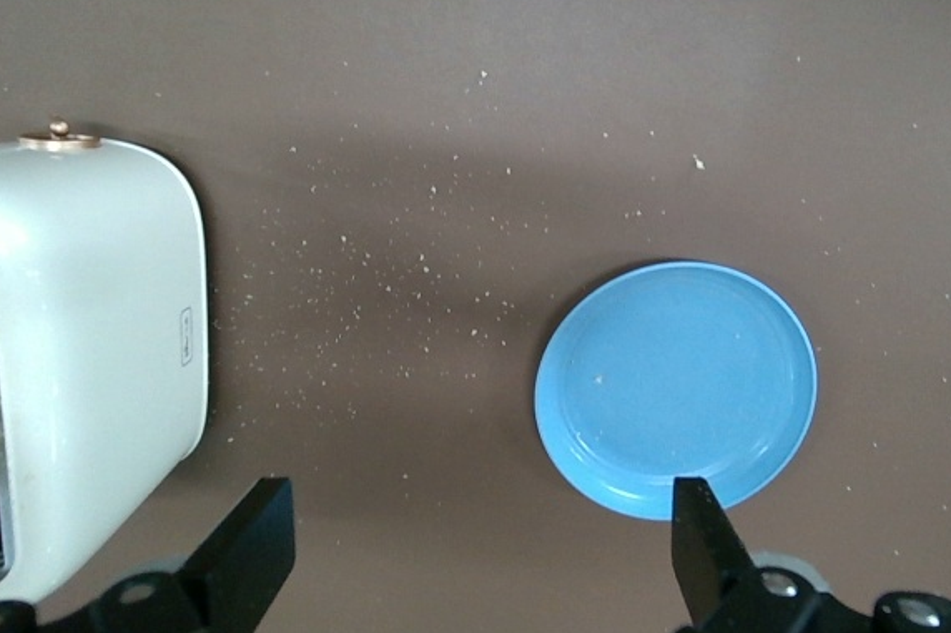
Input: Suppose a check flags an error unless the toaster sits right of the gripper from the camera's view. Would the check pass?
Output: No
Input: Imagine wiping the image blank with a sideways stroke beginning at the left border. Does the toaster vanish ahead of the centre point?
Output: Yes
